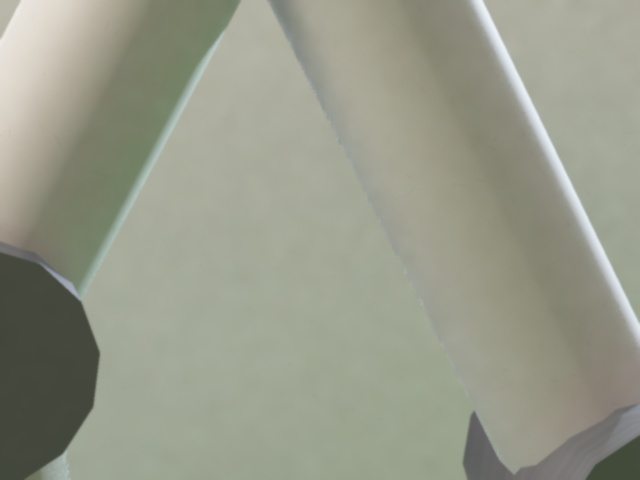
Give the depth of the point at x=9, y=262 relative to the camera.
55.7 cm
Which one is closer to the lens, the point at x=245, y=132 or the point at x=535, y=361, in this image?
the point at x=535, y=361
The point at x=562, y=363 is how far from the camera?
58.2 cm
